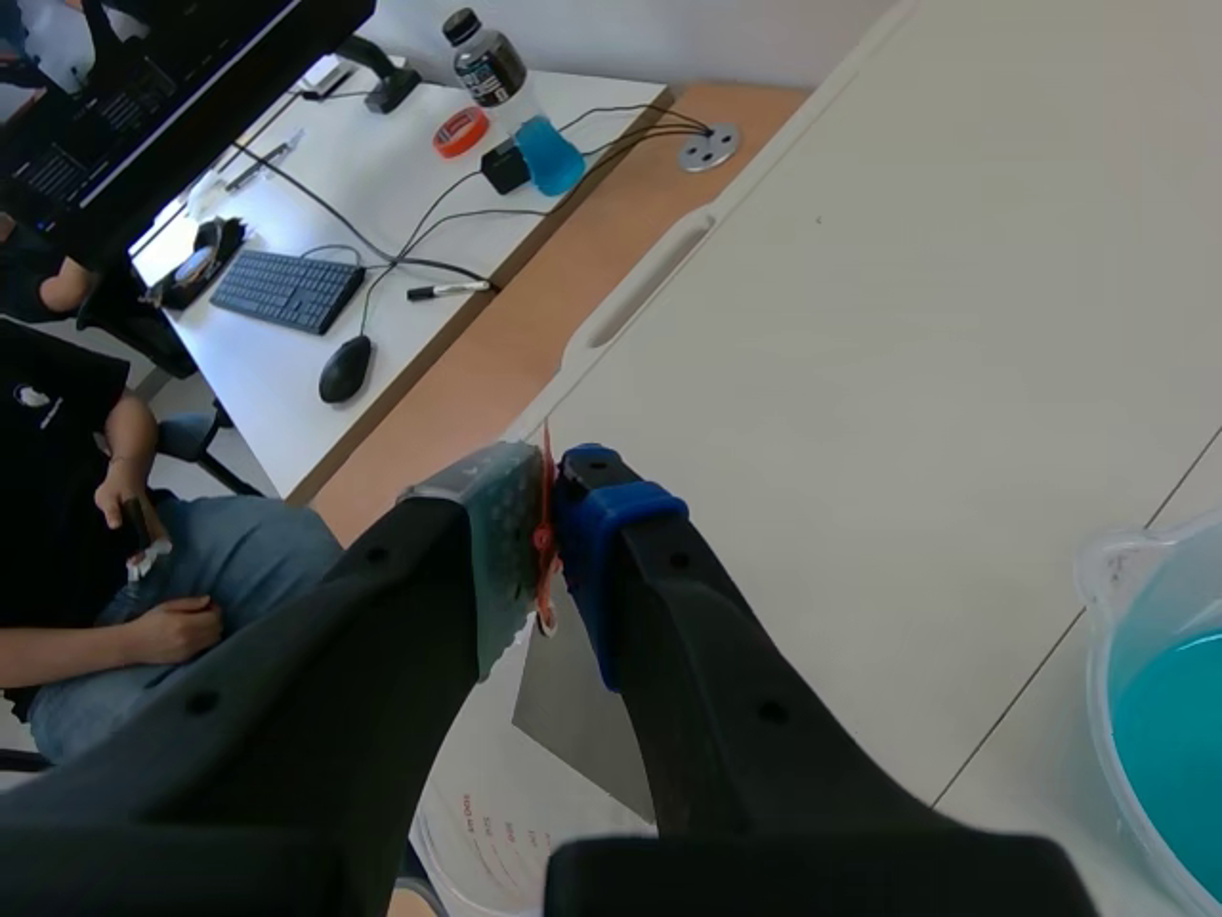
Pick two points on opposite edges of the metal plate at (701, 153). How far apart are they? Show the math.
Physical size ≈ 7.5 cm
Edges: (680, 167), (738, 130)
Size in the image = √((738 − 680)² + (167 − 130)²) = 69 px
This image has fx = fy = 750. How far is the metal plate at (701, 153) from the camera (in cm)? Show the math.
Distance from the camera = focal length × physical size ÷ size in the image = 750 × 7.5 ÷ 69 = 81.5 cm
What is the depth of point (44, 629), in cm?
105.2
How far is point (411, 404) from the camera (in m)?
0.86
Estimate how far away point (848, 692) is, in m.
0.26
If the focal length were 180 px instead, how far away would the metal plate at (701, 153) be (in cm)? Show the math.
Distance from the camera = focal length × physical size ÷ size in the image = 180 × 7.5 ÷ 69 = 19.6 cm
